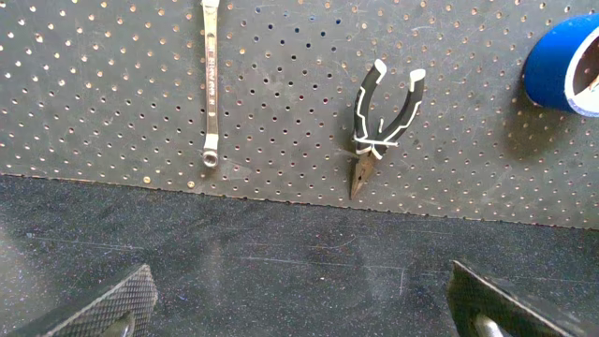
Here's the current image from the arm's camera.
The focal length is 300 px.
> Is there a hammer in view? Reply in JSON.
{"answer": "no"}
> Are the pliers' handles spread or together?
Spread apart
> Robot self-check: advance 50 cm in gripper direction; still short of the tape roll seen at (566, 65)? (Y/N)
N
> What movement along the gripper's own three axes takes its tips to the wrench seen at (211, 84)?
9.9 cm to the left, then 1.4 cm up, then 23.7 cm forward
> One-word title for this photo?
Workshop
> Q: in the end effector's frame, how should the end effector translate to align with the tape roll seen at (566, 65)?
23.3 cm to the right, then 3.6 cm up
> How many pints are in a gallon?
Eight pints
